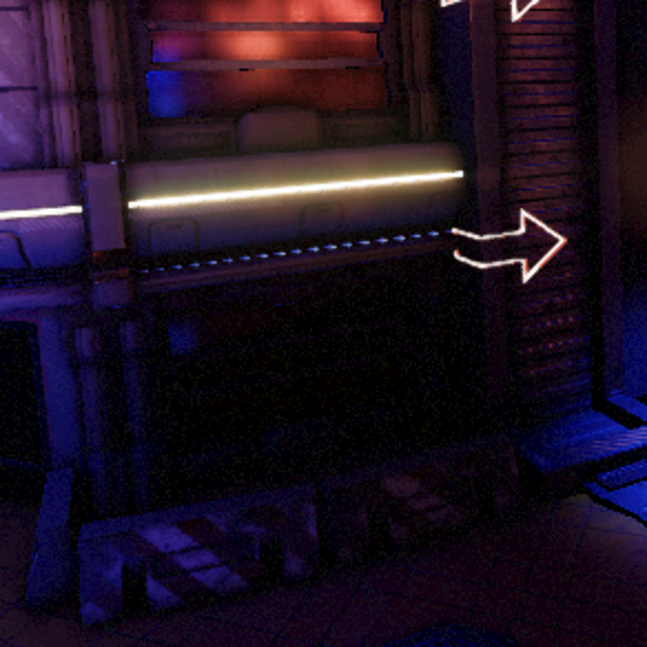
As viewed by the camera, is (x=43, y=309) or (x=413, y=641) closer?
(x=413, y=641)

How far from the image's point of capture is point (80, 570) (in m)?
8.71

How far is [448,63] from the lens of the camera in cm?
992

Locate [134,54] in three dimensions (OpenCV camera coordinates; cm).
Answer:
(-251, -366, 957)

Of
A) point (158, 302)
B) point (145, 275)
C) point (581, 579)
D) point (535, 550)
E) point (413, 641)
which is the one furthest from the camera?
point (158, 302)

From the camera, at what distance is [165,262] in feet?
32.1

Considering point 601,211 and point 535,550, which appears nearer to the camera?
point 535,550

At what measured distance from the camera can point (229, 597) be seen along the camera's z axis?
8825 mm

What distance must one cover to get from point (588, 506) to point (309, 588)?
3.61 meters

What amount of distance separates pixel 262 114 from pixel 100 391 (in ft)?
14.0

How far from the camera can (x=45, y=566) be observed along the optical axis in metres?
9.04

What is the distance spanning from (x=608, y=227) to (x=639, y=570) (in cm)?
490

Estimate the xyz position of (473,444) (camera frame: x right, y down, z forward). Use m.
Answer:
(1.99, 1.49, 9.45)

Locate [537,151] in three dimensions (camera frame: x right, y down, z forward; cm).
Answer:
(323, -258, 1008)

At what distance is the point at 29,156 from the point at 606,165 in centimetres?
806

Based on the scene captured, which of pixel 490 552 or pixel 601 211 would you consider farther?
pixel 601 211

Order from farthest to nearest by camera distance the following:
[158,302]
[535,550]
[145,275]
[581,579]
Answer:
[158,302] → [145,275] → [535,550] → [581,579]

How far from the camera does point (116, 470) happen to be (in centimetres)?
1067

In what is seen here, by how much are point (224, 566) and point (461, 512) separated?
2.81 m

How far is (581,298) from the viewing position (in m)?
10.9

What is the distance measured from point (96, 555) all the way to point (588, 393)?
23.7ft

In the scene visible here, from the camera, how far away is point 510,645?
7368mm

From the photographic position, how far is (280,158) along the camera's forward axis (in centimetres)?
952
